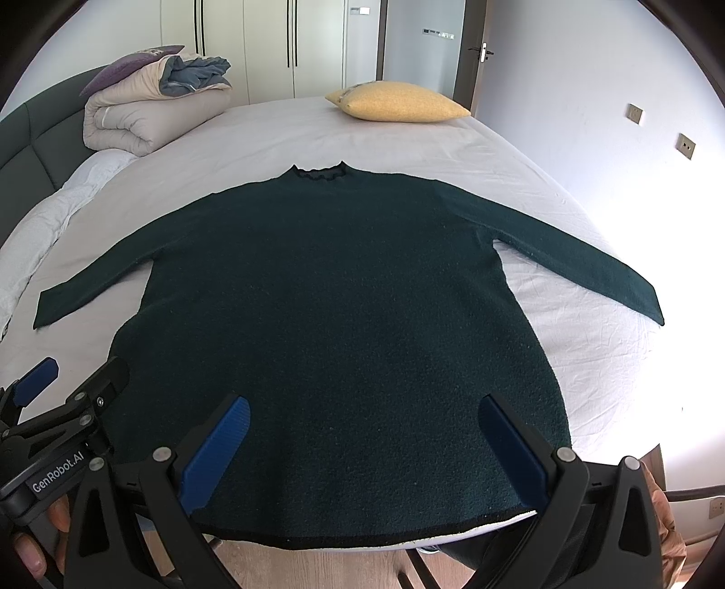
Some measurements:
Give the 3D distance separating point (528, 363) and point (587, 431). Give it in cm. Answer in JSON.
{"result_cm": 9.9}
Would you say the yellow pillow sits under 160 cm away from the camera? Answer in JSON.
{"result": true}
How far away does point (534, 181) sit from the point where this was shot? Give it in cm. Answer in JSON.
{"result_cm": 51.3}
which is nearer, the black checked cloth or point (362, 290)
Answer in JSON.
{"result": null}
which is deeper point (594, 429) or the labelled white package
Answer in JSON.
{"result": null}
